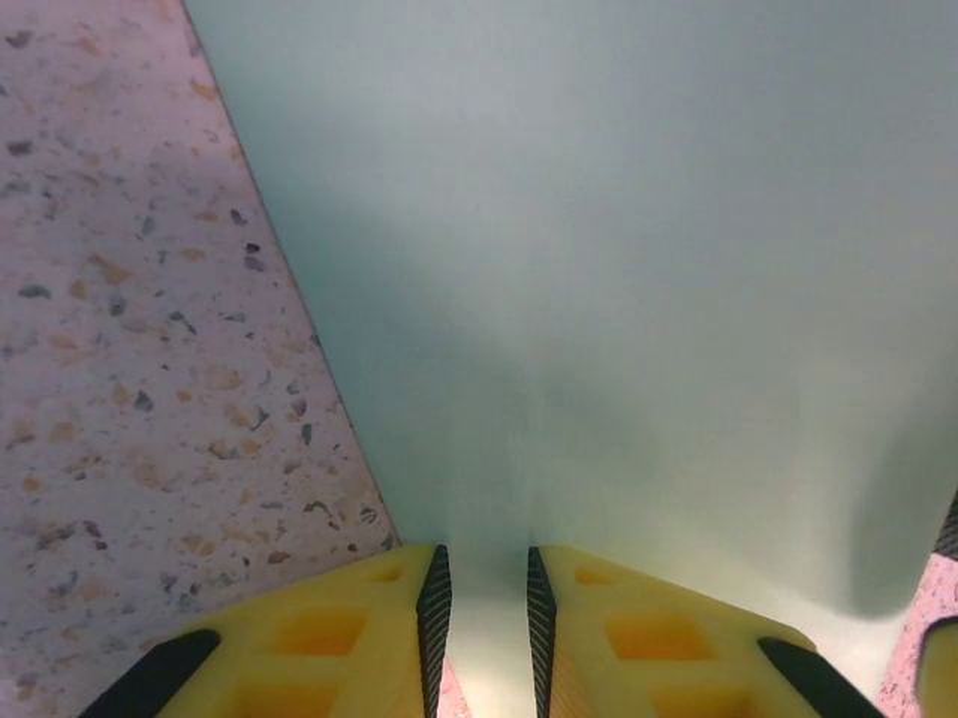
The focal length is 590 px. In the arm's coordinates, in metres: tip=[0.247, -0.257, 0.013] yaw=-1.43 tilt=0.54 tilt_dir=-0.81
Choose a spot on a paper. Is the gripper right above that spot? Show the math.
Paper: pixel (629, 299)
Spot straight below the gripper: (478, 562)
Error right in the picture ≈ 0.026 m
Error up in the picture ≈ 0.043 m
Picture right, in the arm's axes = (cos(yaw), sin(yaw)) = (cos(-1.43), sin(-1.43)) = (0.140, -0.990)
Picture up, in the arm's axes = (-sin(yaw), cos(yaw)) = (0.990, 0.140)
Move = error right * picture right + error up * picture up = 0.026 * (0.140, -0.990) + 0.043 * (0.990, 0.140) = (0.046, -0.020) m
New position = tip + move = (0.247, -0.257) + (0.046, -0.020) = (0.293, -0.277) m
Distance to move = sqrt(0.046^2 + (-0.020)^2) = 0.050 m
Lined up (within 0.02 m)? 0.050 >= 0.02, so no
